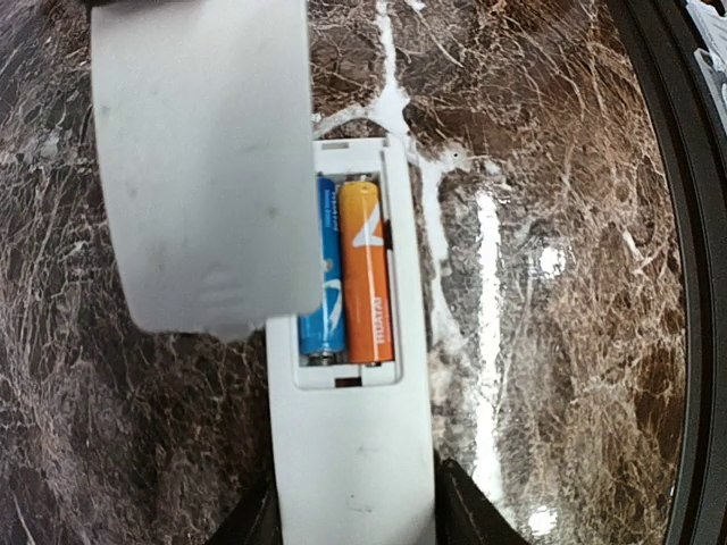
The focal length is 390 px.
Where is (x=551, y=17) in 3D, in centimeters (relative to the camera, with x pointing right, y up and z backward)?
(8.7, 11.3, -13.1)

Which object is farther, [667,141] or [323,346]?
[667,141]

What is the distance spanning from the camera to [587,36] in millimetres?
129

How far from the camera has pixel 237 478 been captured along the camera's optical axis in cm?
9.6

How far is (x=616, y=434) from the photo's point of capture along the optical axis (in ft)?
0.320

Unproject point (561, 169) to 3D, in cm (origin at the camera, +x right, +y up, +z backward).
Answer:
(7.0, 3.5, -11.5)

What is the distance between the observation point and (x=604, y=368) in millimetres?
102

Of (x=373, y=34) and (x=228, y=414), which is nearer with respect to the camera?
(x=228, y=414)

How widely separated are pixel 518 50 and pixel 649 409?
139 mm

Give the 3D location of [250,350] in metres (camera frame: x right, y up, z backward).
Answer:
(-0.028, -0.021, -0.103)

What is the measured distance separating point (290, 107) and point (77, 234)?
0.377 feet

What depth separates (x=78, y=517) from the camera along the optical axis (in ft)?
0.296

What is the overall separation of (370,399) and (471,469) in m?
0.044

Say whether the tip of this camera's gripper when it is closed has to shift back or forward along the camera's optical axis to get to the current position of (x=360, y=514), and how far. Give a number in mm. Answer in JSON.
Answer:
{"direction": "back", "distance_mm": 17}

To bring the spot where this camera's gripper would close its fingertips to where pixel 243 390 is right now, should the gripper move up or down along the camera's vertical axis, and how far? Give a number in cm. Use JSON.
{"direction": "up", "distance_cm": 2.2}

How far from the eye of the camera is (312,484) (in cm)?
7.6

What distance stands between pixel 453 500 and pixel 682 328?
105 mm

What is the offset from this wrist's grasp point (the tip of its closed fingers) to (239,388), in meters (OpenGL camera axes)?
(-0.034, 0.023, -0.009)

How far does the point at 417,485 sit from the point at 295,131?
0.247 ft

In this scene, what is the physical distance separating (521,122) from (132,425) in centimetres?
15.9

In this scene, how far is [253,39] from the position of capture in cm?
3.3

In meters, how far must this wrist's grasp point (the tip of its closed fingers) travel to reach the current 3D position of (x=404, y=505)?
0.019

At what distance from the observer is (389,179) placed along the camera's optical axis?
0.300 feet

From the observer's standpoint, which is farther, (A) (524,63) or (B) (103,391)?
(A) (524,63)

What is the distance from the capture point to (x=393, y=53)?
0.124 m
